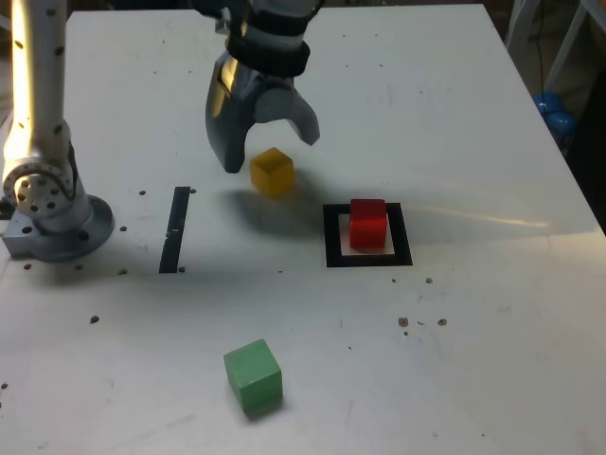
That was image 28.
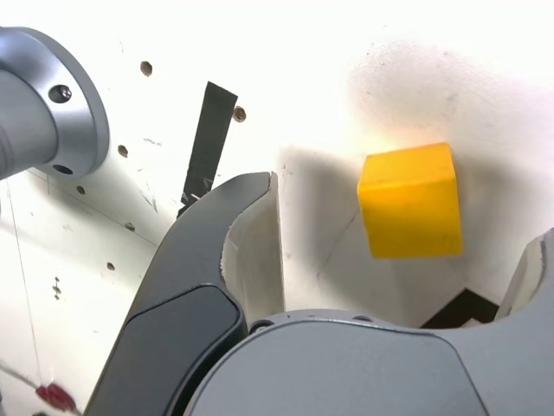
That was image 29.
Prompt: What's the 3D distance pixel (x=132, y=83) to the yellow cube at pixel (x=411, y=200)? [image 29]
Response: 17.9 cm or so.

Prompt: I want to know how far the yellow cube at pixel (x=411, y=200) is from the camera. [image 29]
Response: The camera is 14.5 cm from the yellow cube at pixel (x=411, y=200).

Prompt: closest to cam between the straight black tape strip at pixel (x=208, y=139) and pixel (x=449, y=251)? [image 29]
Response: Pixel (x=449, y=251) is closer to the camera.

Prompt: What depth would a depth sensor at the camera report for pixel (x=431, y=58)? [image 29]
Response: Its depth is about 15.1 cm.

